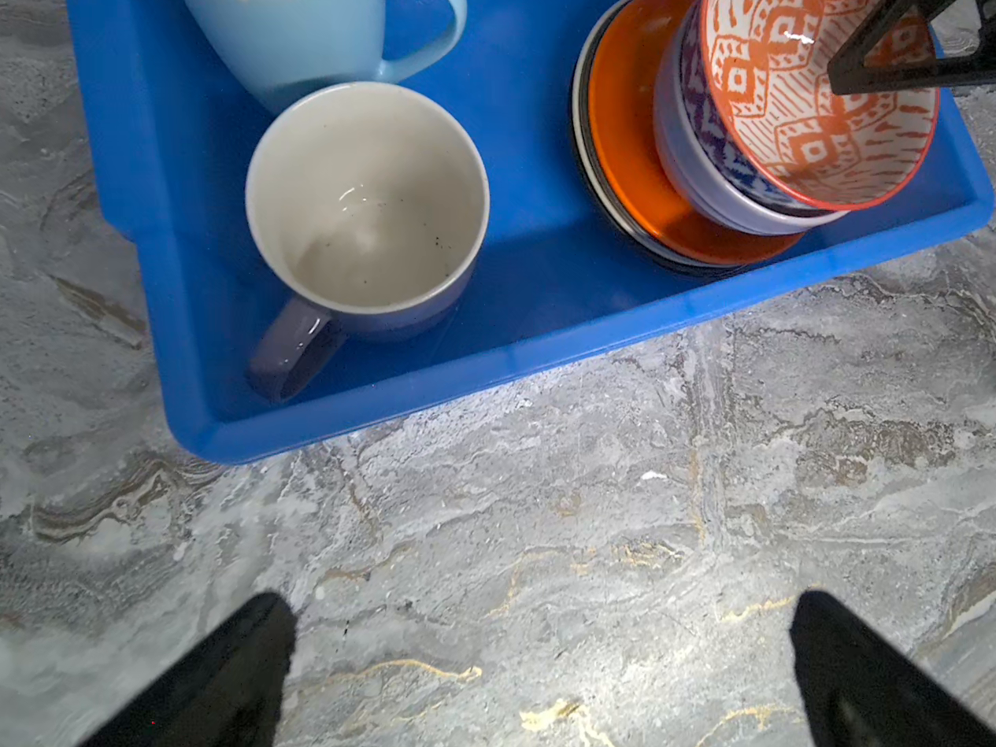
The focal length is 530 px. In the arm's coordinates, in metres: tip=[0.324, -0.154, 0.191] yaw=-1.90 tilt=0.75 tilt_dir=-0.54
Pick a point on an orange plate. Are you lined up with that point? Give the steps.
Orange plate: at (627, 123)
Where the gripper would land if lowered vertically: (470, 532)
Offset right in the image ≈ 0.073 m
Offset up in the image ≈ 0.192 m
Image right, in the arm's axes = (cos(yaw), sin(yaw)) = (cos(-1.90), sin(-1.90)) = (-0.323, -0.946)
Image up, in the arm's axes = (-sin(yaw), cos(yaw)) = (0.946, -0.323)
Move = offset right × image right + offset up × image up = 0.073 × (-0.323, -0.946) + 0.192 × (0.946, -0.323) = (0.158, -0.131) m
Target = tip + move = (0.324, -0.154) + (0.158, -0.131) = (0.482, -0.285) m
Distance to move = √(0.158² + (-0.131)²) = 0.205 m
Lined up (within 0.02 m)? 0.205 ≥ 0.02, so no
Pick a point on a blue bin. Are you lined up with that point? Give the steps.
Blue bin: at (535, 360)
Where the gripper would land if lowered vertically: (470, 532)
Offset right in the image ≈ 0.014 m
Offset up in the image ≈ 0.063 m
Image right, in the arm's axes = (cos(yaw), sin(yaw)) = (cos(-1.90), sin(-1.90)) = (-0.323, -0.946)
Image up, in the arm's axes = (-sin(yaw), cos(yaw)) = (0.946, -0.323)
Move = offset right × image right + offset up × image up = 0.014 × (-0.323, -0.946) + 0.063 × (0.946, -0.323) = (0.055, -0.034) m
Target = tip + move = (0.324, -0.154) + (0.055, -0.034) = (0.379, -0.188) m
Distance to move = √(0.055² + (-0.034)²) = 0.065 m
Lined up (within 0.02 m)? 0.065 ≥ 0.02, so no
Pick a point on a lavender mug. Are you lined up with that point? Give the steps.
Lavender mug: at (366, 198)
Where the gripper would land if lowered vertically: (470, 532)
Offset right in the image ≈ -0.058 m
Offset up in the image ≈ 0.152 m
Image right, in the arm's axes = (cos(yaw), sin(yaw)) = (cos(-1.90), sin(-1.90)) = (-0.323, -0.946)
Image up, in the arm's axes = (-sin(yaw), cos(yaw)) = (0.946, -0.323)
Move = offset right × image right + offset up × image up = -0.058 × (-0.323, -0.946) + 0.152 × (0.946, -0.323) = (0.163, 0.006) m
Target = tip + move = (0.324, -0.154) + (0.163, 0.006) = (0.487, -0.148) m
Distance to move = √(0.163² + 0.006²) = 0.163 m
Lined up (within 0.02 m)? 0.163 ≥ 0.02, so no
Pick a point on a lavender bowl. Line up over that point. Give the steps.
Lavender bowl: at (702, 190)
Where the gripper would land if lowered vertically: (470, 532)
Offset right in the image ≈ 0.097 m
Offset up in the image ≈ 0.144 m
Image right, in the arm's axes = (cos(yaw), sin(yaw)) = (cos(-1.90), sin(-1.90)) = (-0.323, -0.946)
Image up, in the arm's axes = (-sin(yaw), cos(yaw)) = (0.946, -0.323)
Move = offset right × image right + offset up × image up = 0.097 × (-0.323, -0.946) + 0.144 × (0.946, -0.323) = (0.105, -0.138) m
Target = tip + move = (0.324, -0.154) + (0.105, -0.138) = (0.429, -0.292) m
Distance to move = √(0.105² + (-0.138)²) = 0.173 m
Already lined up (within 0.02 m)? 0.173 ≥ 0.02, so no
